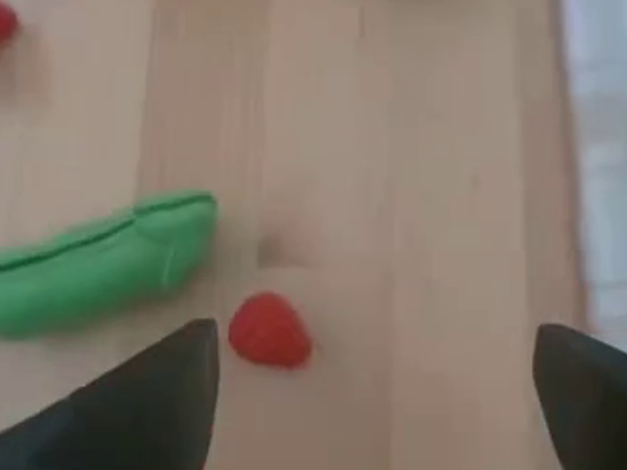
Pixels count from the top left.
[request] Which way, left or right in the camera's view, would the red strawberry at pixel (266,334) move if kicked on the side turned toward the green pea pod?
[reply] right
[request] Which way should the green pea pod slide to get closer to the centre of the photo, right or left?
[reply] right
